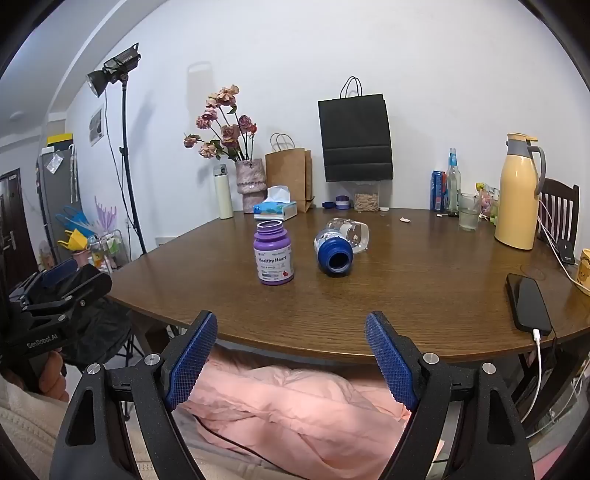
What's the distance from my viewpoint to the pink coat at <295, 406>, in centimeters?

That's 21.1 cm.

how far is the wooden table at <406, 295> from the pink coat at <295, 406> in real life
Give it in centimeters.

Roughly 22.2 cm.

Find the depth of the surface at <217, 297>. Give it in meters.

The surface at <217, 297> sits about 0.363 m away.

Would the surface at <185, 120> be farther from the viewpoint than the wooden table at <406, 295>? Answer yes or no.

Yes.

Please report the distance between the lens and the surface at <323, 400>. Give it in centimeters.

Somewhere near 21.3 cm.

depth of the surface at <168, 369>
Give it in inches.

2.5 in.

